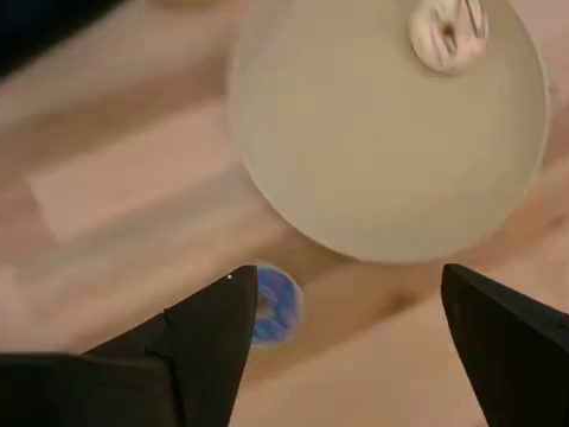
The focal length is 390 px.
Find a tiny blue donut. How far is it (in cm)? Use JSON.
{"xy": [280, 292], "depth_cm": 23.2}
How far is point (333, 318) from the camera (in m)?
0.249
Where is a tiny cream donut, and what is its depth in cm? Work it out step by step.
Pixel: (448, 21)
Edge pixels: (410, 36), (487, 36)
Span in pixels = 487 - 410 = 77 px
True span ≈ 4.8 cm
Distance from the camera = focal length * true span / span in pixels = 390 * 4.8 / 77 = 24.3 cm
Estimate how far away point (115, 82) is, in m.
0.241
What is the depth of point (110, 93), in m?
0.241
